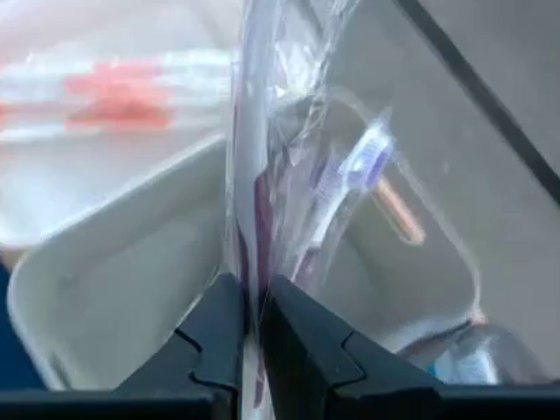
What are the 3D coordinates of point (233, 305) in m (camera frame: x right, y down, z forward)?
(-0.009, 0.018, 0.085)

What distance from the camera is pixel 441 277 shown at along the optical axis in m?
0.253

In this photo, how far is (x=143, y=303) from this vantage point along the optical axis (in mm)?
257

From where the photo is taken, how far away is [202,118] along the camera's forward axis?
0.258 metres

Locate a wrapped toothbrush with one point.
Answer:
(311, 182)

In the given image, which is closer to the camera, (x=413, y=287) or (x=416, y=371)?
(x=416, y=371)

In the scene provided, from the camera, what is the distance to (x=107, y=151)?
0.268 meters

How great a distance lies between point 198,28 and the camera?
1.017 ft

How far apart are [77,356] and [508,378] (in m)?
0.221

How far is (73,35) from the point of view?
0.842 ft

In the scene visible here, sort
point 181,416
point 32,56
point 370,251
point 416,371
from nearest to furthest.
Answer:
point 181,416, point 416,371, point 32,56, point 370,251

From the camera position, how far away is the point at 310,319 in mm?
81

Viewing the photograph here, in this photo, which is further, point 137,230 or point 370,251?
point 370,251

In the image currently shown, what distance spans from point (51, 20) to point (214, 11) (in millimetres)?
103

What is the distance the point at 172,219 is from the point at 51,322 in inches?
3.59

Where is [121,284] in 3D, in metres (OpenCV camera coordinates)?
(-0.093, 0.044, 0.256)

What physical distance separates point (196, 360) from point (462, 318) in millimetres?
199

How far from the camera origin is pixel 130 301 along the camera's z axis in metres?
0.255
